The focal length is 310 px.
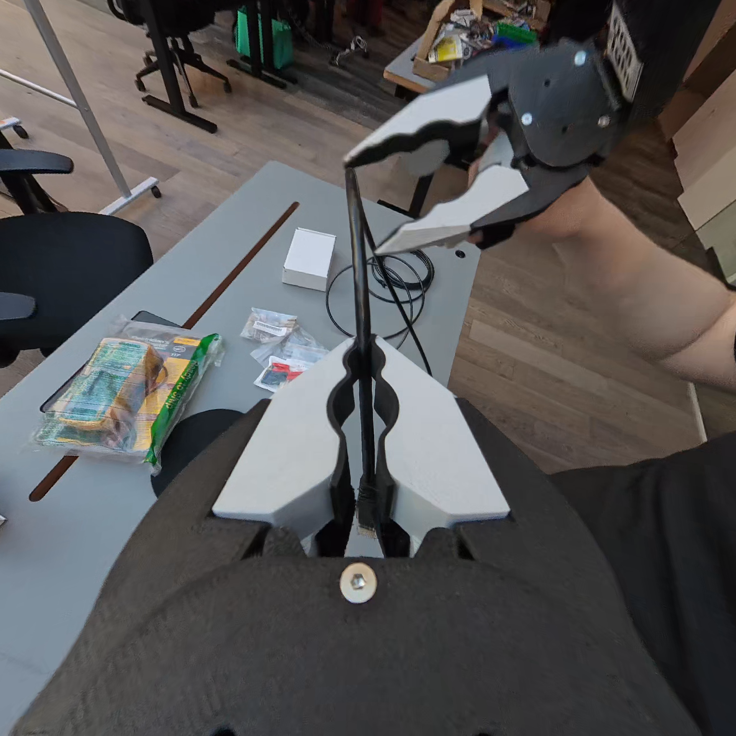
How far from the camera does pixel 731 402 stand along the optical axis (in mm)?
2033

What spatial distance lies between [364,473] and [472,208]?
175 millimetres

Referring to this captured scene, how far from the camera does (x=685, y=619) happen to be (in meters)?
0.196

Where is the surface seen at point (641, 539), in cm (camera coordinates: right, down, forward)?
(21.4, 13.4, 24.2)

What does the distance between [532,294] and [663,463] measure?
6.925ft

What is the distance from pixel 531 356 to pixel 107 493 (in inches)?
77.62

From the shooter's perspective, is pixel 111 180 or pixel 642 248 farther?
pixel 111 180

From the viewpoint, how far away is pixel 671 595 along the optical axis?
0.208 meters

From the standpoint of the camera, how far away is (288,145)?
2397 mm

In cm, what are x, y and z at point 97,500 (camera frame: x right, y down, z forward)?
(-43.5, 21.3, 49.7)

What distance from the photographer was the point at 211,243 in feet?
2.630

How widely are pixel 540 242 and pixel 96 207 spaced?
2985 millimetres

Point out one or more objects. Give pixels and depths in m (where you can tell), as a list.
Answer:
- grey table (199, 278): 0.741 m
- white box (308, 259): 0.771 m
- black tape roll (191, 442): 0.547 m
- black cable (360, 259)

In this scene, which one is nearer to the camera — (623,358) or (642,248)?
(642,248)

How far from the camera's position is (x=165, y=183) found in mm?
1925

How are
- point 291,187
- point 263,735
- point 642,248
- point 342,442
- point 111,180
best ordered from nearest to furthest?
point 263,735 < point 342,442 < point 642,248 < point 291,187 < point 111,180

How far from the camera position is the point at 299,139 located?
246.2cm

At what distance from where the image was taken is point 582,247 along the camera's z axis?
28.4cm
